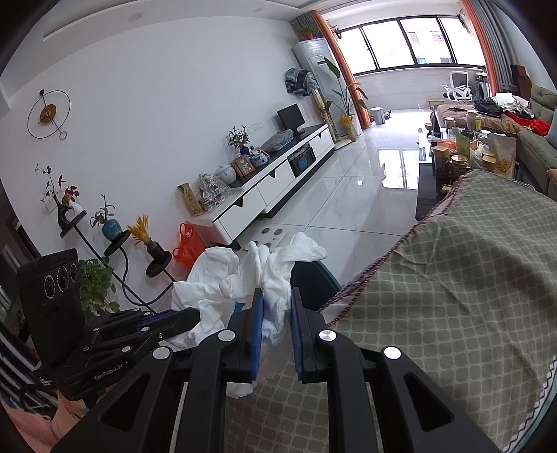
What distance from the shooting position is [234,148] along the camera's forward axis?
6.145 ft

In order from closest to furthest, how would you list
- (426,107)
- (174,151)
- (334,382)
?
(334,382), (174,151), (426,107)

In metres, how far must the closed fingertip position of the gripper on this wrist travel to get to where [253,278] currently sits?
0.020

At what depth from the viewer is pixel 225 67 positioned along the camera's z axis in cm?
163.1

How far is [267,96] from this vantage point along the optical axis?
2.092m

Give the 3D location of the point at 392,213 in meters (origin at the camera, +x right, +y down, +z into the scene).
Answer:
(0.791, -0.182, 1.288)

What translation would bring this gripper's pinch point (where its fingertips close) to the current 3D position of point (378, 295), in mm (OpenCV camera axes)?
(81, 7, 24)

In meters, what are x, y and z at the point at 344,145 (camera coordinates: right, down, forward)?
(0.929, -1.275, 2.580)

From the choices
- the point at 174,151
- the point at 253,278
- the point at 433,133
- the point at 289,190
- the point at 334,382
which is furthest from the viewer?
the point at 289,190

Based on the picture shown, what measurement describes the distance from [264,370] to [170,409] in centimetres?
7.0

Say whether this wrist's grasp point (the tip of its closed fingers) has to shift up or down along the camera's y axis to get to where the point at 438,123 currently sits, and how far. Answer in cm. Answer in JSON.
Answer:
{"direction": "up", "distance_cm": 78.2}

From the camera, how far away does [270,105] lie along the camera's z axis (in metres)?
2.144

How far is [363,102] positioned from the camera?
256.8 cm

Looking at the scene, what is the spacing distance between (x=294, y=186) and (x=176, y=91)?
1.448 meters

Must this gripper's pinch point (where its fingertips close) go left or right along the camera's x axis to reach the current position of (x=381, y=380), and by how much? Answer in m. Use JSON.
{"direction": "right", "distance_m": 0.035}

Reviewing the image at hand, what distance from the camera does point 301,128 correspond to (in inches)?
99.18

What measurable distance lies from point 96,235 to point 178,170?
0.810m

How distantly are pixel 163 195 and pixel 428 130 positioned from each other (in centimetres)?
207.3

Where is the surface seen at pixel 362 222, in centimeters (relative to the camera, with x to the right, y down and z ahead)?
(58.2, -11.9, 134.7)

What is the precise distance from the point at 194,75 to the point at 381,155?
6.827 ft

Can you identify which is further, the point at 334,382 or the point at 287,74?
the point at 287,74

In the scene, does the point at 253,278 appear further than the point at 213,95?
No

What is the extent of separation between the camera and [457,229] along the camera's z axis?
14.7 cm

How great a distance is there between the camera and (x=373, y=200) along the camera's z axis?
148.5cm

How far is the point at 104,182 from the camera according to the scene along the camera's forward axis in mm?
1095

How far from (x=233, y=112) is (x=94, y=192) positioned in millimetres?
1459

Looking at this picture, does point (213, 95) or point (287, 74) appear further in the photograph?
point (287, 74)
